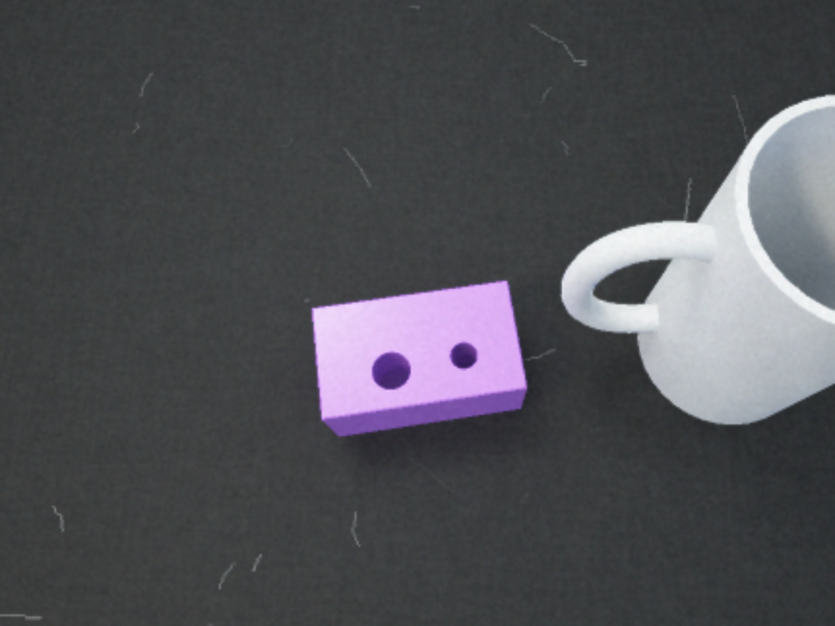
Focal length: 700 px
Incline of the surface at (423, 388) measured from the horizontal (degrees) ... 0
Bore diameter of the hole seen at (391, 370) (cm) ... 1.3
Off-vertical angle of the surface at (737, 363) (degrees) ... 0
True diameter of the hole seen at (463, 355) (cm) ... 0.9
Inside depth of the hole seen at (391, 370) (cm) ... 2.2
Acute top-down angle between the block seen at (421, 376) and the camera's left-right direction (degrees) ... 7
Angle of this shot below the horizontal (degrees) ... 70
